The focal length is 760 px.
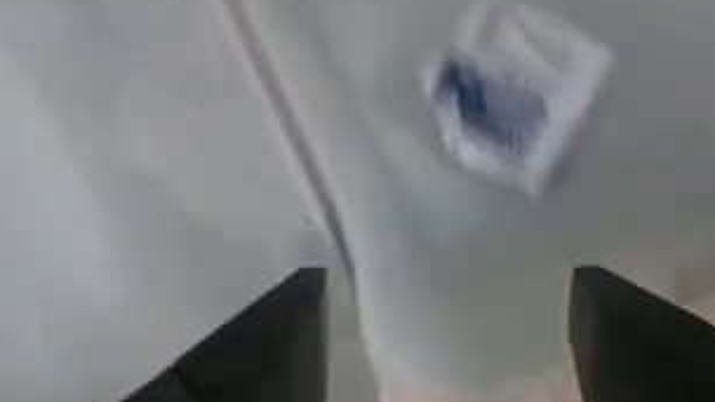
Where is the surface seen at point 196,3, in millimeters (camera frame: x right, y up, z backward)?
(-47, 59, -225)

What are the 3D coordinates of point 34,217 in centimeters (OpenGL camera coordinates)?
(-10.0, -0.5, -24.0)

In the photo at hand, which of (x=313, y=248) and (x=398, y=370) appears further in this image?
(x=313, y=248)

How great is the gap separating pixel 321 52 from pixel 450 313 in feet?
0.276

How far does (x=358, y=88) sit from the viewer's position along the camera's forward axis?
0.719 ft

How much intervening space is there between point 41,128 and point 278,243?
8.1 centimetres

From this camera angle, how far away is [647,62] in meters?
0.211

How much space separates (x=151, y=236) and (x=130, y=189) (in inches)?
0.62

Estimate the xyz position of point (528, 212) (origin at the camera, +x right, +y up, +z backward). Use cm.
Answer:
(5.0, -0.3, -21.9)

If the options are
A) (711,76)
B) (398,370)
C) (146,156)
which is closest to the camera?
(398,370)

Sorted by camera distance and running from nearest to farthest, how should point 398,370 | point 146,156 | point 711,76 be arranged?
1. point 398,370
2. point 711,76
3. point 146,156

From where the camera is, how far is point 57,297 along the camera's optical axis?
0.242 m

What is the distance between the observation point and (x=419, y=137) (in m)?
0.221

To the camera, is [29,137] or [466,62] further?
[29,137]

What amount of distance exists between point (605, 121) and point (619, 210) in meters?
0.026

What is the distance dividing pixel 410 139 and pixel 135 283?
0.096 meters

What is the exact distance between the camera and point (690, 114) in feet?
0.691

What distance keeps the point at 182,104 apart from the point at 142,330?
7.1 cm

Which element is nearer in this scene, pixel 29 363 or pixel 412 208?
pixel 412 208

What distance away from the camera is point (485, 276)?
21.3 centimetres

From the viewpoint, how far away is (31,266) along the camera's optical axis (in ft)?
0.795

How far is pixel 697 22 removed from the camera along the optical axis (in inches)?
8.18

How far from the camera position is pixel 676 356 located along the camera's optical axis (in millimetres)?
75
